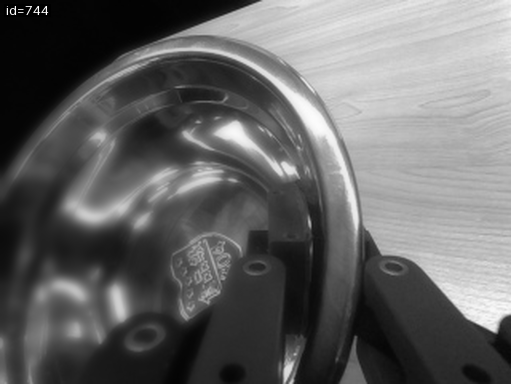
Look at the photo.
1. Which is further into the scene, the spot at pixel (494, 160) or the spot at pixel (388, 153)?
the spot at pixel (388, 153)
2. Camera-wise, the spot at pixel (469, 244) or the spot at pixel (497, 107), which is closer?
the spot at pixel (469, 244)
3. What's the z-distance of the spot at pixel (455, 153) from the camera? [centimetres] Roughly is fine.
roughly 17 cm
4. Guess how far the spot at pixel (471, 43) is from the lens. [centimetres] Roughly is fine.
roughly 21 cm
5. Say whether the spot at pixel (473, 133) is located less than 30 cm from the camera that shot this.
yes
